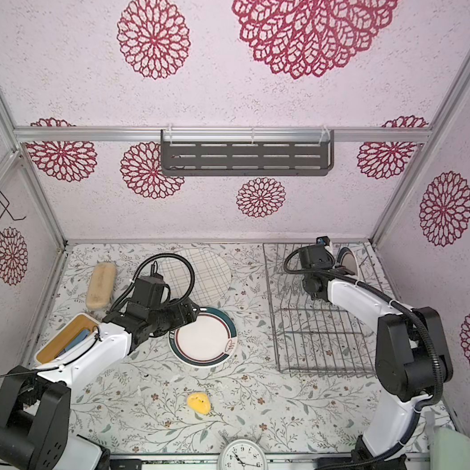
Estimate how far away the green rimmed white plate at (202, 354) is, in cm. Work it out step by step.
Real span ≈ 15.5 cm
Edge pixels: (174, 354), (230, 354)
Span in pixels = 230 - 174 = 56 px
Focal length ≈ 330 px
Depth = focal length * real span / span in pixels = 330 * 15.5 / 56 = 91.3 cm
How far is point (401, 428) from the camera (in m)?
0.59
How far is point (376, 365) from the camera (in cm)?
56.2
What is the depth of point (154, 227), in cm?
123.4
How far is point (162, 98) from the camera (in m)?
0.88
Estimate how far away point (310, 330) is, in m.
1.00
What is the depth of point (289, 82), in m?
0.86
